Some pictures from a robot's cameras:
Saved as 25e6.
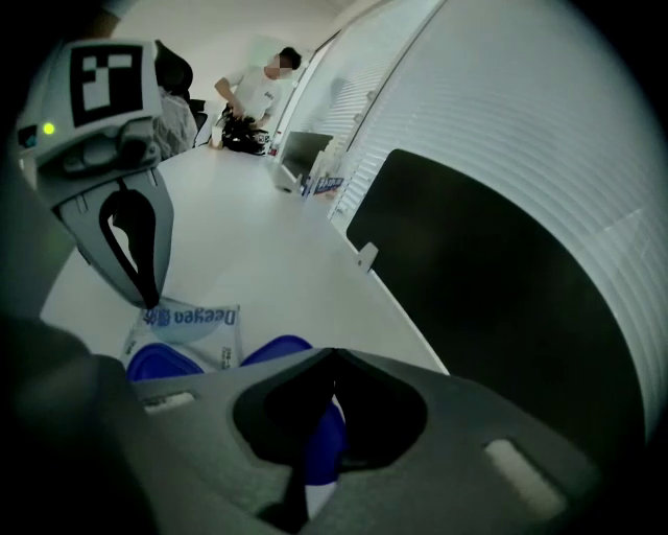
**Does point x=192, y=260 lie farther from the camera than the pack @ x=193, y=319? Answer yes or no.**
yes

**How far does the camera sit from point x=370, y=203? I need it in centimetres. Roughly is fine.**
33 centimeters

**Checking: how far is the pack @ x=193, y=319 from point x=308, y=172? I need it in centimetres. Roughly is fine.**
66 centimeters

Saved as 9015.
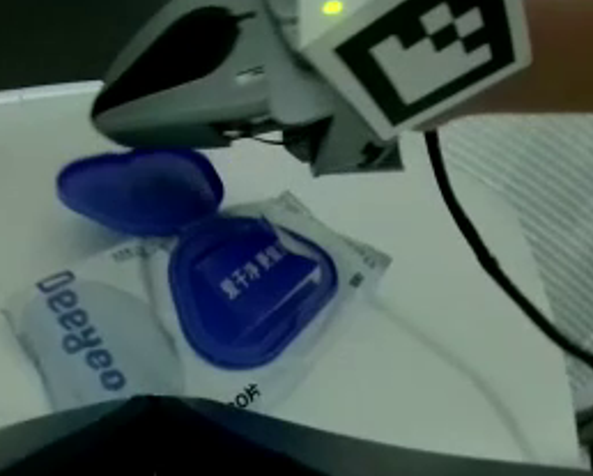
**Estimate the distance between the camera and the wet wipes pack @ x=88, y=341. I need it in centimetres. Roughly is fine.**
11 centimeters

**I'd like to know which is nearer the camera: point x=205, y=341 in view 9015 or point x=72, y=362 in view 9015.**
point x=72, y=362 in view 9015

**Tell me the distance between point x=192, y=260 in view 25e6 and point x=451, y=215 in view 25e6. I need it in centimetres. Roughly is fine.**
37 centimeters

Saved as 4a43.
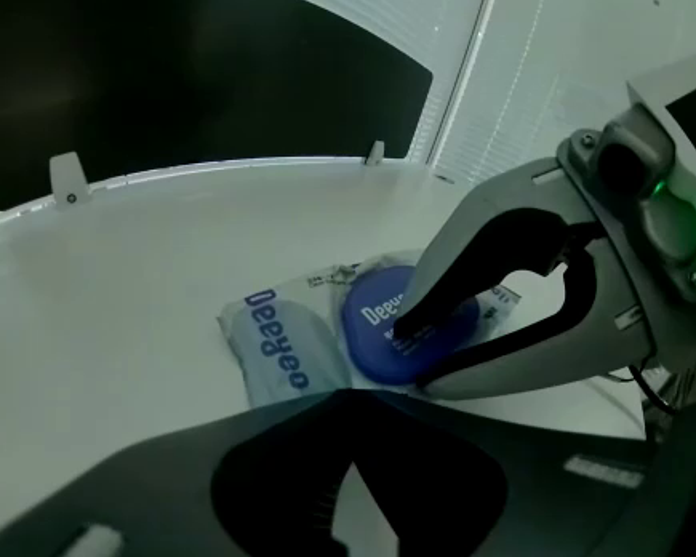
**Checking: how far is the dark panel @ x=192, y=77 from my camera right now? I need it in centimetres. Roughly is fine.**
20 centimeters

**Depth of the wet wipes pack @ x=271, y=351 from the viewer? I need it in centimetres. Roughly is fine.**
11 centimeters

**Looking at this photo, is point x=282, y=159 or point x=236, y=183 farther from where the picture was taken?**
point x=282, y=159

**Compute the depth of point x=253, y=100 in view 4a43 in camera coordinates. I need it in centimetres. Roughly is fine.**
27 centimeters

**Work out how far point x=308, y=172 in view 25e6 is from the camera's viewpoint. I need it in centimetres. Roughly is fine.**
60 centimeters

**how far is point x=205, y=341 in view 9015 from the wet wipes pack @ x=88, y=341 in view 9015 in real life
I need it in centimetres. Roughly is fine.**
5 centimeters

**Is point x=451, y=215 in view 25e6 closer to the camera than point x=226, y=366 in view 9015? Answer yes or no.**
no

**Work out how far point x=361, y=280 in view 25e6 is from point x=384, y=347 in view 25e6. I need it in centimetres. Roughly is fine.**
14 centimeters

